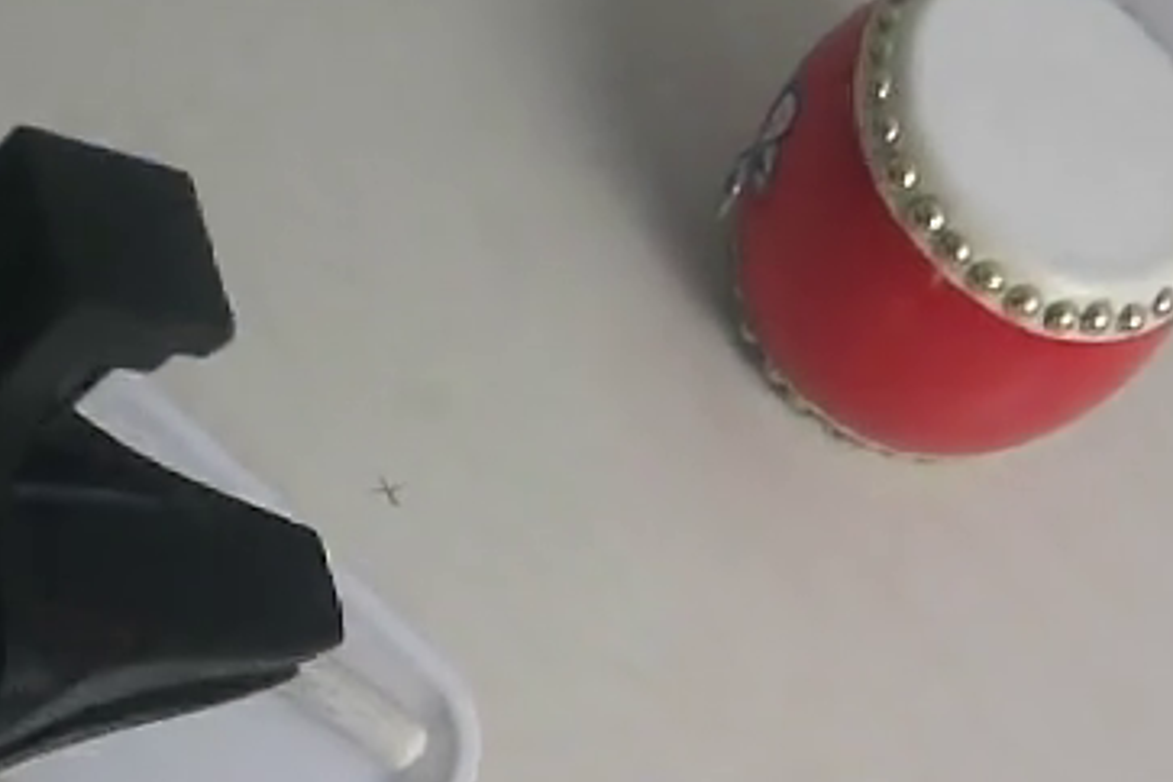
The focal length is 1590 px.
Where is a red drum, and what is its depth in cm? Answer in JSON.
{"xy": [971, 201], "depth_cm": 42.8}
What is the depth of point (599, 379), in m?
0.488
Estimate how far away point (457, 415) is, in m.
0.466
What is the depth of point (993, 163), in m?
0.436
